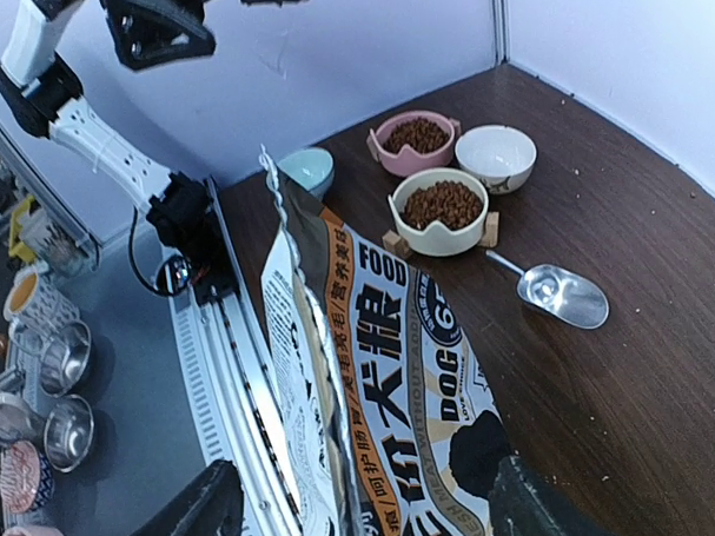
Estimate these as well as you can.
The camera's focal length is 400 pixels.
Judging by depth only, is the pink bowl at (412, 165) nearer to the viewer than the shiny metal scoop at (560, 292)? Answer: no
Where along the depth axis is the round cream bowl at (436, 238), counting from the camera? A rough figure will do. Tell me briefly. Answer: 48 centimeters.
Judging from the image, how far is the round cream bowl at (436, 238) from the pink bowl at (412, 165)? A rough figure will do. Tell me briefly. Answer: I'd say 15 centimeters.
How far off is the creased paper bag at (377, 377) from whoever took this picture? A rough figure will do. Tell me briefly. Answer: Maybe 22 centimeters.
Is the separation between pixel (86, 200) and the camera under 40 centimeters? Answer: no
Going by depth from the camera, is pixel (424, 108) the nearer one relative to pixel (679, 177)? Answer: no
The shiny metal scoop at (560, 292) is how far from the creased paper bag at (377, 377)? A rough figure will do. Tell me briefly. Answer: Roughly 29 centimeters.
